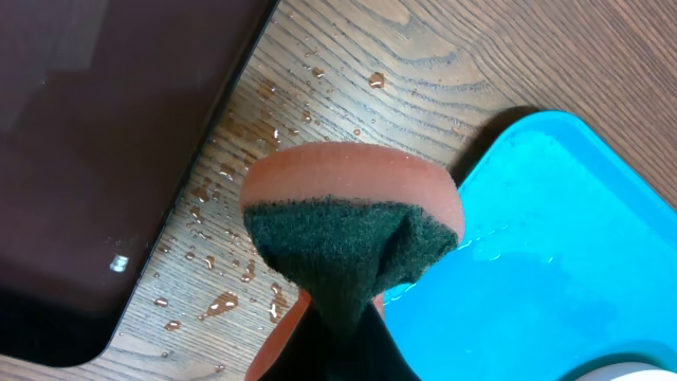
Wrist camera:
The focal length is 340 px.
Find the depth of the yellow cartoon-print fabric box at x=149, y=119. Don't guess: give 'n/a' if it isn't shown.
n/a
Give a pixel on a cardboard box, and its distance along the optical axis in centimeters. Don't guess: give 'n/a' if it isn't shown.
n/a
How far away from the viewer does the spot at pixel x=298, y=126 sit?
Around 21.8 cm.
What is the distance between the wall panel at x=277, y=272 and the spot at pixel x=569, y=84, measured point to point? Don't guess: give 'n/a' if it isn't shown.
n/a
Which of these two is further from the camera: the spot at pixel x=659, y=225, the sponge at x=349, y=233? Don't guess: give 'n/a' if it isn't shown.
The spot at pixel x=659, y=225.
